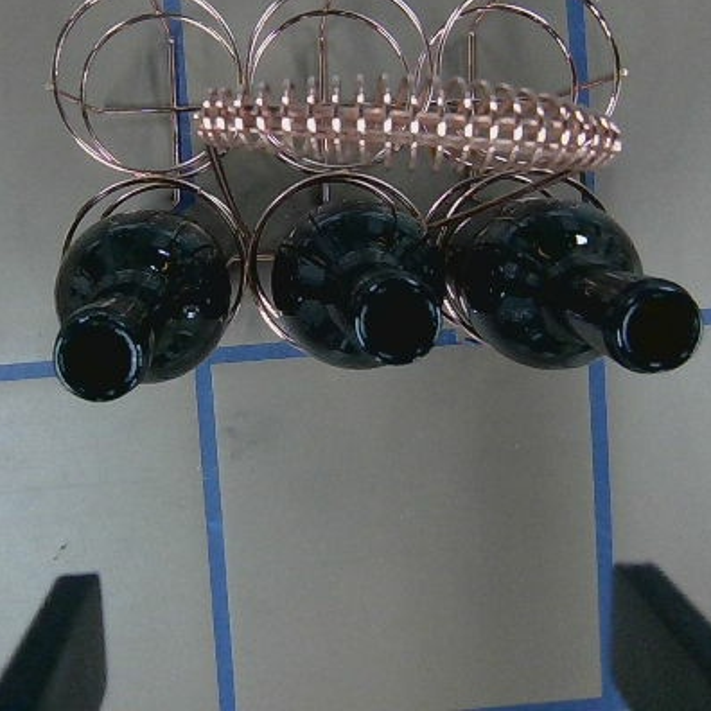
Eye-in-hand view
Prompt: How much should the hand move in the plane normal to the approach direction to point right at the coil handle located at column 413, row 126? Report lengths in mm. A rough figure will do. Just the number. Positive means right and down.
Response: [15, -90]

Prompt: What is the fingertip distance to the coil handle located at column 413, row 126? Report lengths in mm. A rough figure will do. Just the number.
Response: 95

